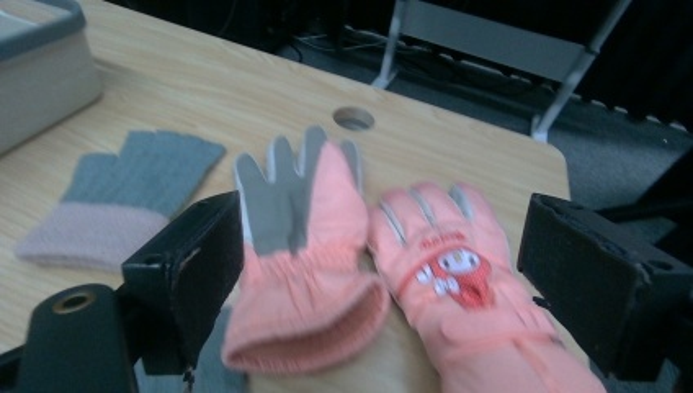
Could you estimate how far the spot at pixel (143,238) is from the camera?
25.3cm

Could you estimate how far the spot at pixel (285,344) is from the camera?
20.8cm

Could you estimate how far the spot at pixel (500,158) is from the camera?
40.6cm

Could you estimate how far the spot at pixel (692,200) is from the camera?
99.7cm

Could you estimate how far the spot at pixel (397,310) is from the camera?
25.7cm

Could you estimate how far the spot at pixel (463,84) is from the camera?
182.8cm

